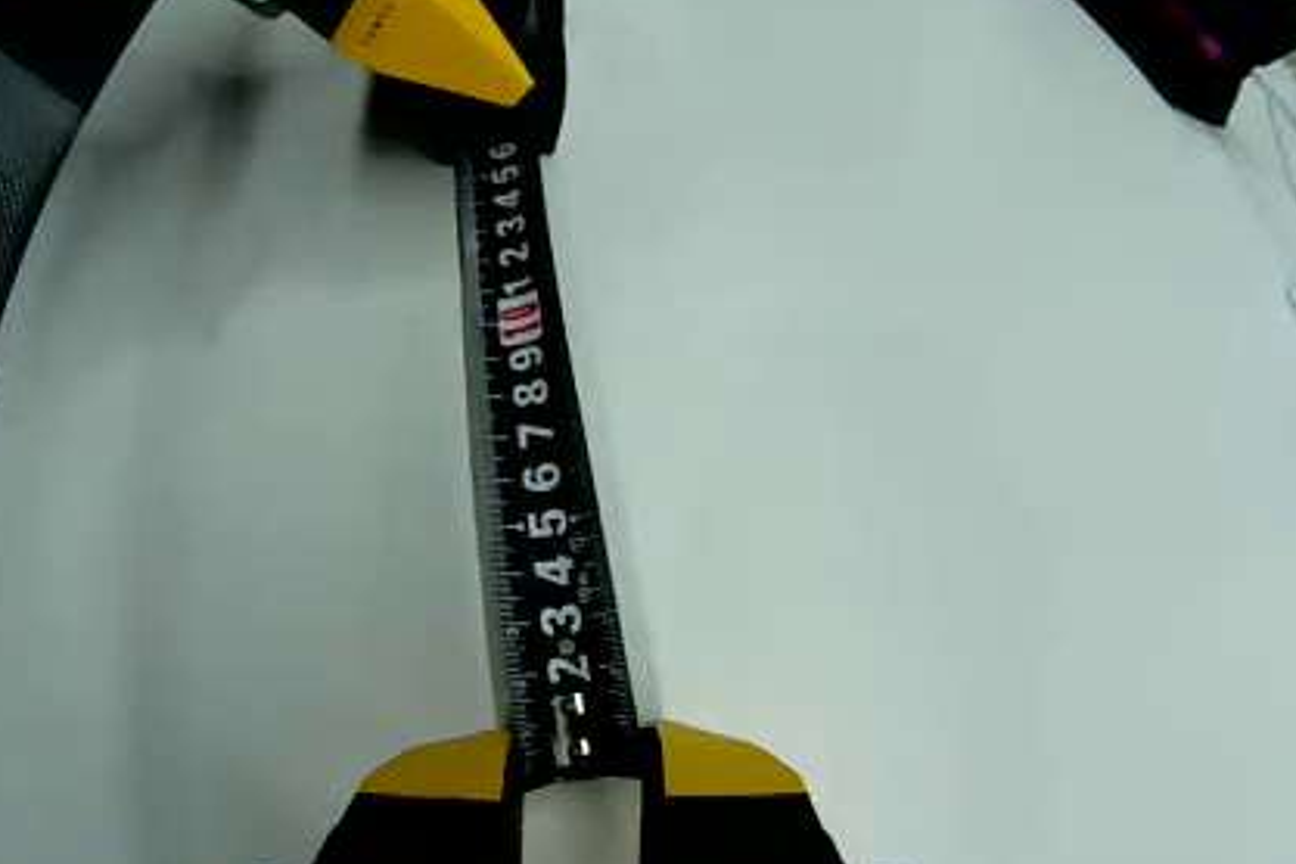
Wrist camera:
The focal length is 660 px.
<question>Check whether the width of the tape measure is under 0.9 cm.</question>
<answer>No</answer>
